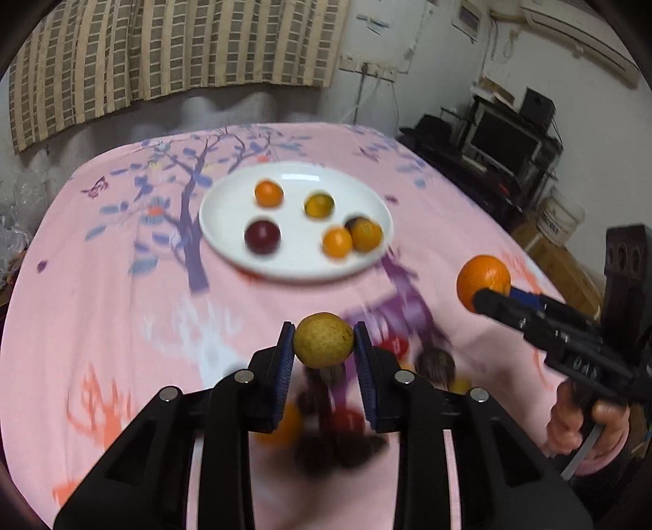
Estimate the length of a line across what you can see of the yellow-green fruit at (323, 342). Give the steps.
Physical size: about 2.6 cm
Opposite edges: (319, 312), (327, 367)
Apparent size = sqrt((327 - 319)^2 + (367 - 312)^2) = 56 px
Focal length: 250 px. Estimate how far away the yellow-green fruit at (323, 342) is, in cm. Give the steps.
Depth = focal length * physical size / apparent size = 250 * 2.6 / 56 = 11.6 cm
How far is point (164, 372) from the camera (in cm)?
17.6
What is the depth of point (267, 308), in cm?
24.0
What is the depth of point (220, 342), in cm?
20.9
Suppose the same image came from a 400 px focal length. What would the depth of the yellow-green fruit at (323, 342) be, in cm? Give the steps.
Depth = focal length * physical size / apparent size = 400 * 2.6 / 56 = 18.6 cm
